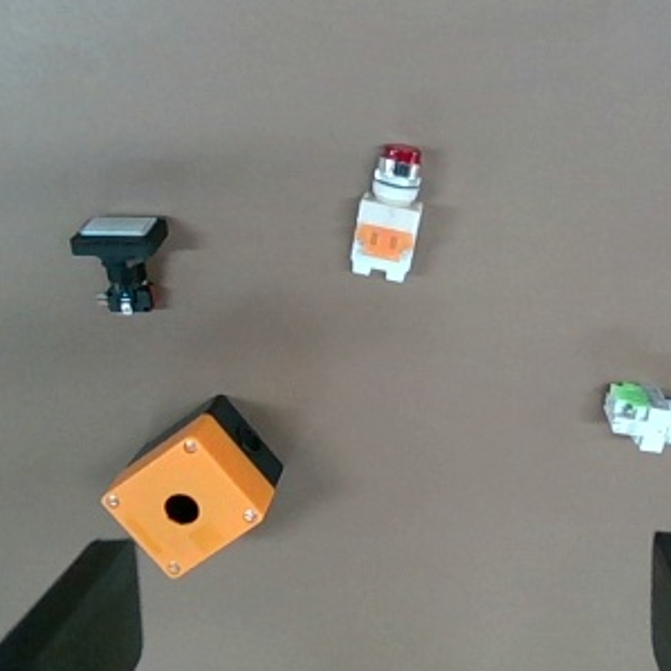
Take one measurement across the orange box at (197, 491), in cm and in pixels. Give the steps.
True span ≈ 7.9 cm
Edge pixels: (156, 441), (236, 538)
Apparent span = √((236 − 156)² + (538 − 441)²) = 126 px
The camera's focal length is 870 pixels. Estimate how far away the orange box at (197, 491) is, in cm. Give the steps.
Depth = focal length × true span / apparent span = 870 × 7.9 / 126 = 54.5 cm
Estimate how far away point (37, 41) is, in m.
0.530
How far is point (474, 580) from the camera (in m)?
0.621
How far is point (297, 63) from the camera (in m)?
0.530
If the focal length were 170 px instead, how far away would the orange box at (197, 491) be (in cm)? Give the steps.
Depth = focal length × true span / apparent span = 170 × 7.9 / 126 = 10.7 cm
